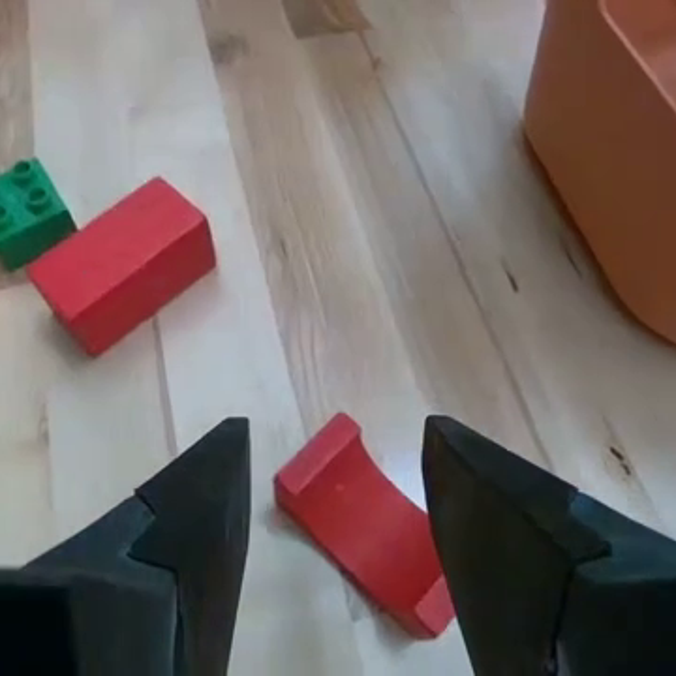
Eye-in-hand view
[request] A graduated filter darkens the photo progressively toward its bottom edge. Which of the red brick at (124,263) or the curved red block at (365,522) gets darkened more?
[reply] The curved red block.
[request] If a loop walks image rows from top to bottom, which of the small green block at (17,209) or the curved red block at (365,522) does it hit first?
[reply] The small green block.
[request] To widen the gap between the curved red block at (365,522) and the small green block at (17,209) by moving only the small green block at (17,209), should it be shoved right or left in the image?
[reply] Left.
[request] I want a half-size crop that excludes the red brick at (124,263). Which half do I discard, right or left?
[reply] Left.
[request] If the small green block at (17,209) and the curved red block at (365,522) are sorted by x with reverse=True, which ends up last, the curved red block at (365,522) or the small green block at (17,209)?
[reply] The small green block.
